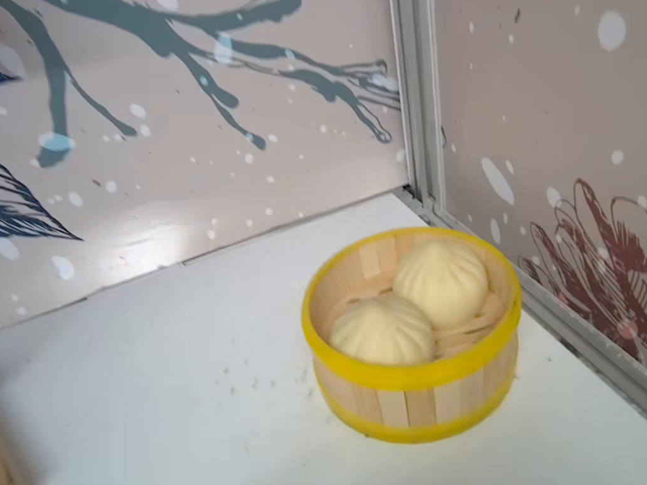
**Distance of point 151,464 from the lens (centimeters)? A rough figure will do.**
32 cm

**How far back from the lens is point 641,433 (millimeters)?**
235 mm

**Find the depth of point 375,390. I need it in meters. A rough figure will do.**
0.26 m

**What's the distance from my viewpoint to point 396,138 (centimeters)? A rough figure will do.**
62 cm

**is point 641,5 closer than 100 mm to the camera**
no

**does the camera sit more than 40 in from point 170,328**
no

